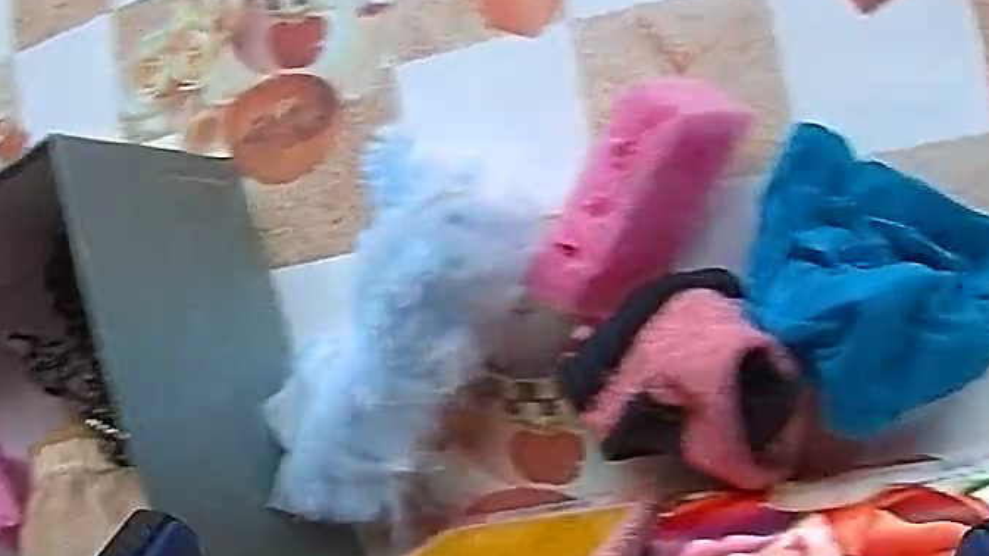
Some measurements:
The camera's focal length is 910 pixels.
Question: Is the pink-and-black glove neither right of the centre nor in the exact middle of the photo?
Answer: no

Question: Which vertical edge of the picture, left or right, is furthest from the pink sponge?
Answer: left

